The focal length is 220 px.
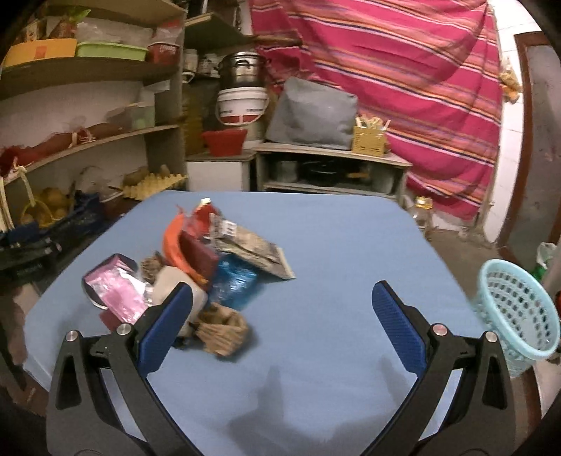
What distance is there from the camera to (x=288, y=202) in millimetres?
527

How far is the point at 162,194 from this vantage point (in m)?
0.601

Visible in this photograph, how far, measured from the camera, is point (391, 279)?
0.939 ft

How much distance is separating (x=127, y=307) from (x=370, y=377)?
0.878 ft

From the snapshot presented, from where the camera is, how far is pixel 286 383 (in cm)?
16.3

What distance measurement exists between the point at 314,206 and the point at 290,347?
1.184ft

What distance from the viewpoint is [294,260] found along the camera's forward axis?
33.3 cm

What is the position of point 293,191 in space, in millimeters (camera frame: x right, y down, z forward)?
(73, -171, 1145)

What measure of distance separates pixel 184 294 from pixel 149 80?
3.921ft

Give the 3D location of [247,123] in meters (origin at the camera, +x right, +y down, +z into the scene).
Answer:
(-0.187, -0.566, 1.128)

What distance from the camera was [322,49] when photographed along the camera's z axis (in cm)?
100.7

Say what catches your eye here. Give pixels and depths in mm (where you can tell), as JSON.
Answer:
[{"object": "printed packet", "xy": [252, 249], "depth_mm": 302}, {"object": "light blue mesh basket", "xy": [515, 309]}, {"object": "low cabinet", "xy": [333, 168], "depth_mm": 1081}, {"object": "blue wrapper", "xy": [235, 284], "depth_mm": 250}, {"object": "pink wrapper", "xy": [116, 295], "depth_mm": 190}]

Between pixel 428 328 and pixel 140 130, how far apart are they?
0.940m

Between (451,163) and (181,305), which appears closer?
(181,305)

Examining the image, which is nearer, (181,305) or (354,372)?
(181,305)

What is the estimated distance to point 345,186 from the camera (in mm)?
1091

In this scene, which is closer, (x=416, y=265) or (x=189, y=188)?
(x=416, y=265)

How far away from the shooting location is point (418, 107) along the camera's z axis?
1.026 meters
